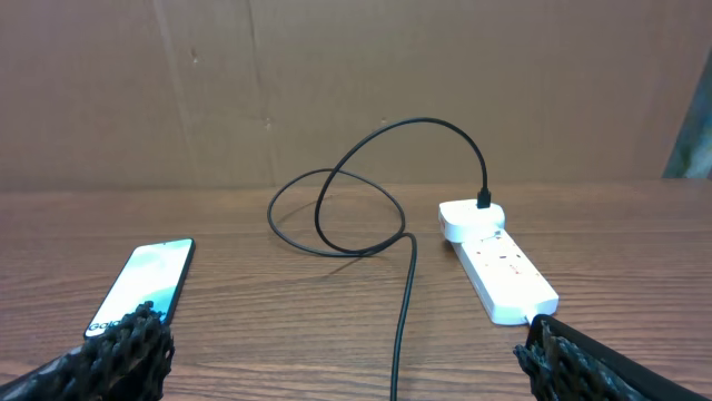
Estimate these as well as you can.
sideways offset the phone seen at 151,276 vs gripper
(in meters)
Best guess: 0.231 meters left.
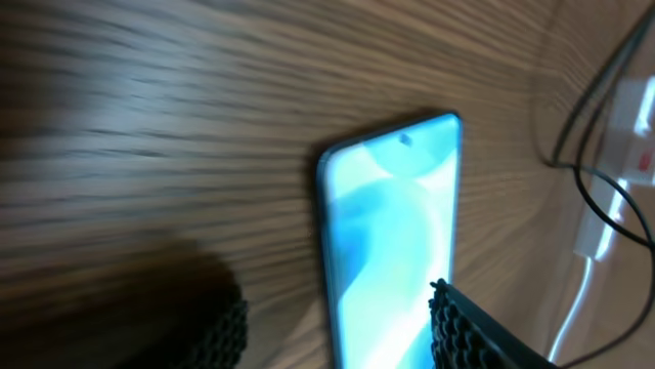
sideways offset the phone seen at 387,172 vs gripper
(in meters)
Best guess: 0.021 meters right.
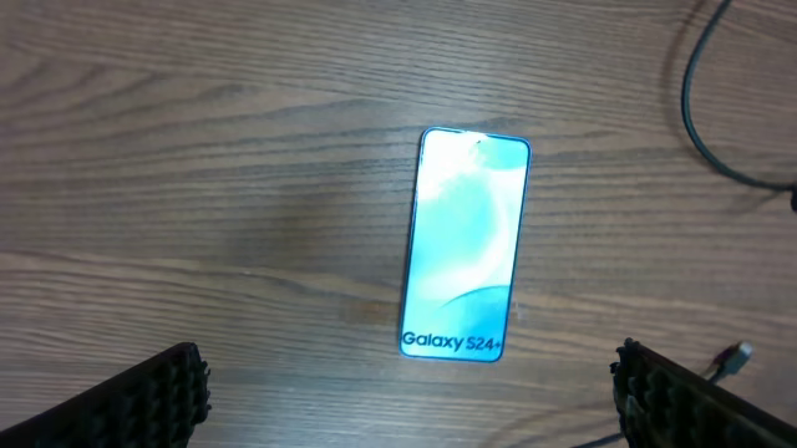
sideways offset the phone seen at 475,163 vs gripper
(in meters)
Best guess: 0.051 meters right.
